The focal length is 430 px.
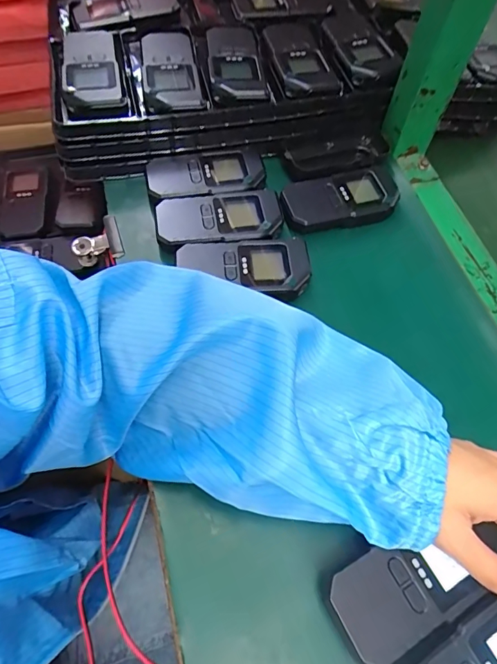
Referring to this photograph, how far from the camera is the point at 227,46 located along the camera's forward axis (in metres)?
0.450

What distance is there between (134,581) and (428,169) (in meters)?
0.523

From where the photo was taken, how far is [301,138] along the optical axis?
45.1 cm

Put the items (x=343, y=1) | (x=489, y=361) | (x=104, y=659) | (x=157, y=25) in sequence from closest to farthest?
1. (x=489, y=361)
2. (x=104, y=659)
3. (x=157, y=25)
4. (x=343, y=1)

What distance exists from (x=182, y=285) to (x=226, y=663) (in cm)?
24.2

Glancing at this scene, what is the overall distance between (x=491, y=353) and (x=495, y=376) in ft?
0.066

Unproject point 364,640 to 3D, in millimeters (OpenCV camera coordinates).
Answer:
(66, 174, 246)

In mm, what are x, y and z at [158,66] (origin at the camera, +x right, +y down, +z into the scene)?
(-90, -267, 436)

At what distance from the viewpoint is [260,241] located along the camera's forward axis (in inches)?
15.32

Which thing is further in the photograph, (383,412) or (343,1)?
(343,1)

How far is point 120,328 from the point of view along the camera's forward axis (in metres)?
0.293

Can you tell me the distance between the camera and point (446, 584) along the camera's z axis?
265 mm

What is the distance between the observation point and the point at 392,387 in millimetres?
293

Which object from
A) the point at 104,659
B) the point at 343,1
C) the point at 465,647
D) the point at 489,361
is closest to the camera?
the point at 465,647

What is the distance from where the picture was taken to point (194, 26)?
49.5 cm

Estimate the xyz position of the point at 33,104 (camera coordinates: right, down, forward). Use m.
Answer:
(-0.277, -0.293, 0.559)

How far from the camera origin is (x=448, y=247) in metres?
0.418

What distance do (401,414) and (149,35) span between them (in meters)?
0.454

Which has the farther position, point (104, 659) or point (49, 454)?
point (104, 659)

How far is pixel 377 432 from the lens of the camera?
0.268m

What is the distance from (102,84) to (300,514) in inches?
16.41

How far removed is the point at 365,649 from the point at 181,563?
12.0cm

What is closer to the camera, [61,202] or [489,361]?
[489,361]
